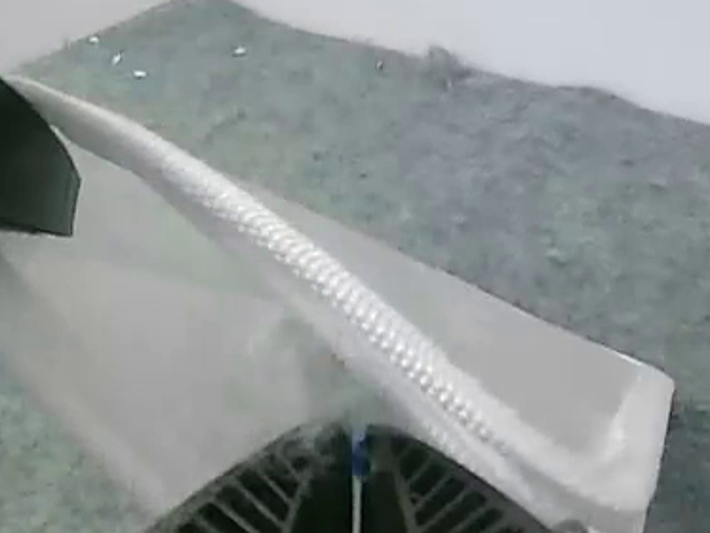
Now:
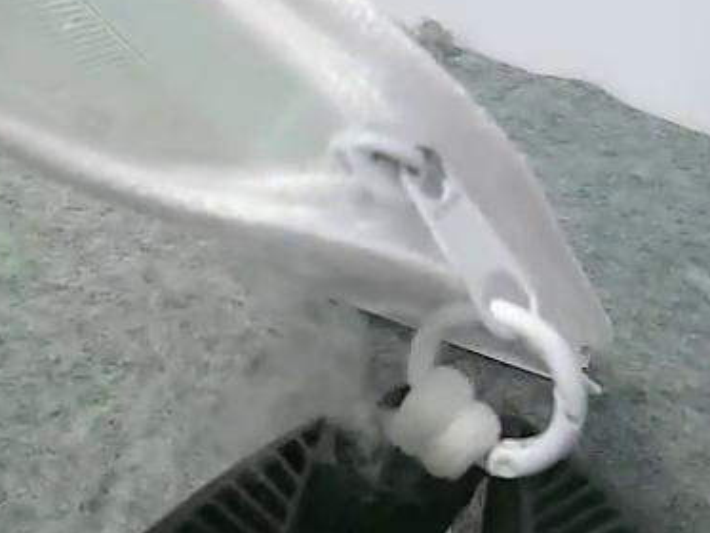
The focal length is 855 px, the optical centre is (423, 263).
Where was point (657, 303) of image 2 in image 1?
[687, 320]
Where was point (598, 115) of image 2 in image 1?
[612, 121]
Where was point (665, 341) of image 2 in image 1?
[697, 359]
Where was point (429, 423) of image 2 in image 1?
moved
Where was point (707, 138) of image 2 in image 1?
out of view
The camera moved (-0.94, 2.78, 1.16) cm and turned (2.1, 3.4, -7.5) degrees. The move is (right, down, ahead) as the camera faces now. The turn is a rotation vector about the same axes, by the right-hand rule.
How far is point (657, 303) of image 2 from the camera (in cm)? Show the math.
Same point in image 1: (687, 320)
Lens distortion: small
Corrected for the turn = (687, 320) rotated by (-2.1, -3.4, 7.5) degrees = (622, 381)
Disparity in y = 381 - 303 = 78 px
Pixels from centre = 381 - 263 = 118 px
Depth = (focal length * move down - pixels from centre * move ahead) / disparity = (855 * 2.78 - 118 * 1.16) / 78 = (2376.9 - 136.88) / 78 = 2240.02 / 78 = 28.7 cm
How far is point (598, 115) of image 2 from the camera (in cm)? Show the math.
Same point in image 1: (612, 121)
Lens distortion: small
Corrected for the turn = (612, 121) rotated by (-2.1, -3.4, 7.5) degrees = (573, 177)
Disparity in y = 177 - 115 = 62 px
Pixels from centre = 177 - 263 = -86 px
Depth = (focal length * move down - pixels from centre * move ahead) / disparity = (855 * 2.78 - (-86) * 1.16) / 62 = (2376.9 - (-99.76)) / 62 = 2476.66 / 62 = 39.9 cm
